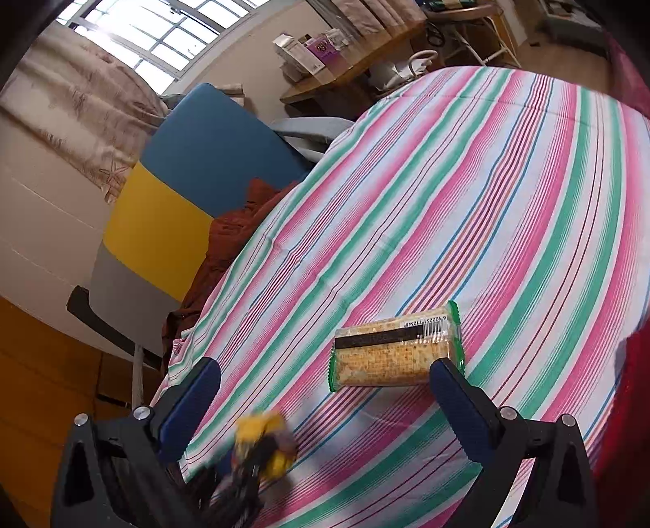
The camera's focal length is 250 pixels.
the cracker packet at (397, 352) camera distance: 162 millimeters
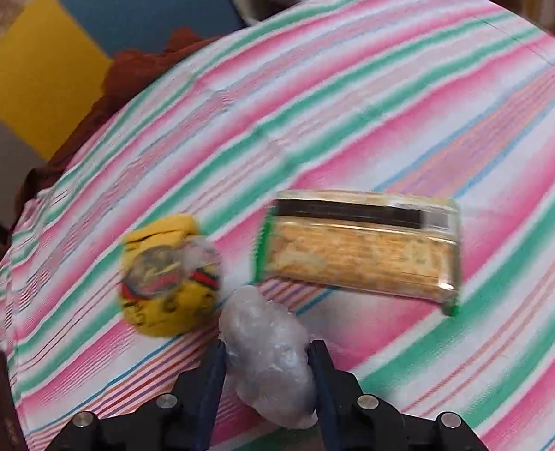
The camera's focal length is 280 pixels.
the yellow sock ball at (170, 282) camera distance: 131 millimeters
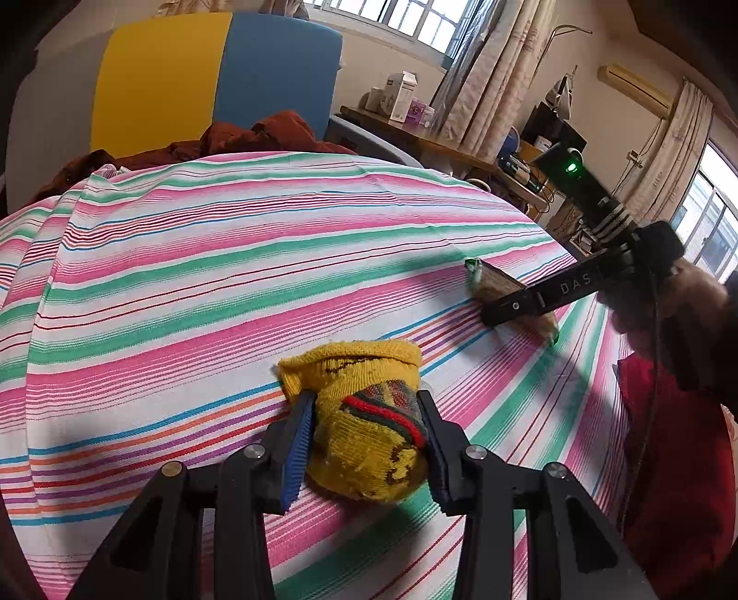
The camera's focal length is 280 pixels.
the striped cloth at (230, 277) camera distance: 161 millimeters
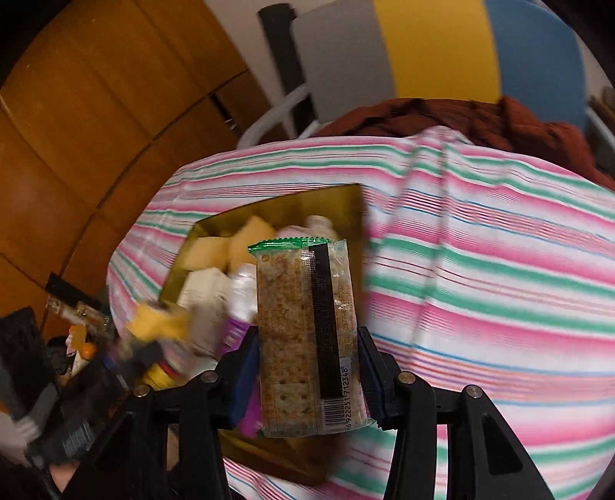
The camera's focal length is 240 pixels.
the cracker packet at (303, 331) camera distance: 106 millimeters
